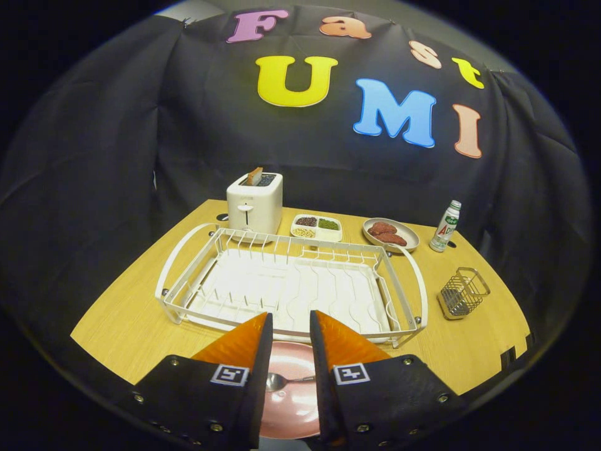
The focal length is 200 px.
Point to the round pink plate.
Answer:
(288,409)

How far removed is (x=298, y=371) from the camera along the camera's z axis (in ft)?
0.73

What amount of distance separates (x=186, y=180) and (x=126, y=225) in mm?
354

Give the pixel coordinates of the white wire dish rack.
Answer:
(292, 281)

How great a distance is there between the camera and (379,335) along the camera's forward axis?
9.28 inches

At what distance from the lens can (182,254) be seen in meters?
0.46

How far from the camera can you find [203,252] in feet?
1.17

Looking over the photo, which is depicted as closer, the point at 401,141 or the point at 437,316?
the point at 437,316

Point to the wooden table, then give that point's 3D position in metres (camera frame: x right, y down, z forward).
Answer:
(138, 326), at (-0.290, 0.204, 0.236)

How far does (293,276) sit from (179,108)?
2.895 ft

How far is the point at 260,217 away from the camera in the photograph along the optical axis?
1.605ft

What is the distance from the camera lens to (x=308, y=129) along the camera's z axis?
0.70 metres

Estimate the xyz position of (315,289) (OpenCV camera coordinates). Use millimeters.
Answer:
(31, 149, 397)

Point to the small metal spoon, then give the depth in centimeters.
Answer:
[281, 380], 20.3 centimeters

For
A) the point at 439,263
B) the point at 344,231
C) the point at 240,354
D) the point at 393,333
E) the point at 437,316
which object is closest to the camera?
the point at 240,354

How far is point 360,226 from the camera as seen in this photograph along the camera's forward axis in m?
0.70

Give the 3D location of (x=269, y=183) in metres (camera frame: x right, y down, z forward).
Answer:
(-0.083, -0.130, 0.542)

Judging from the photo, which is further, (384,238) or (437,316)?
(384,238)

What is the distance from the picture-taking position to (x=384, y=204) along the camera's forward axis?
81.8cm

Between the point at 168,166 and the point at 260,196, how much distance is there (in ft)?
2.04

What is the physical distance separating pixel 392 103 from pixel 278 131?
1.596 feet
